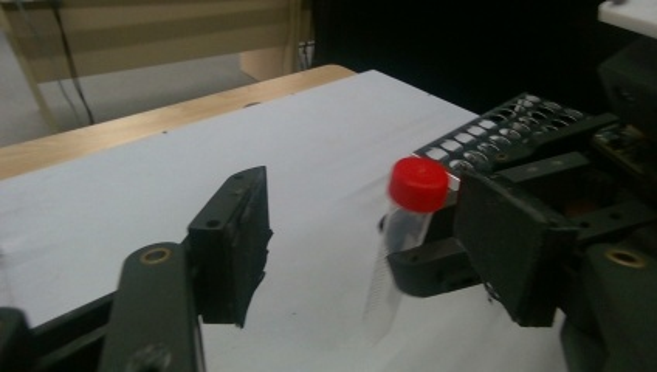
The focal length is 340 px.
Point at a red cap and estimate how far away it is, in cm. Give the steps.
Pixel: (419, 180)
Edge pixels: (389, 184), (447, 184)
Span in the image = 447 - 389 = 58 px
Physical span: about 2.0 cm
Depth = focal length * physical span / span in the image = 340 * 2.0 / 58 = 11.7 cm
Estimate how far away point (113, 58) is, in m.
1.305
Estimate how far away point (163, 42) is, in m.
1.391
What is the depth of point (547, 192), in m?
0.150
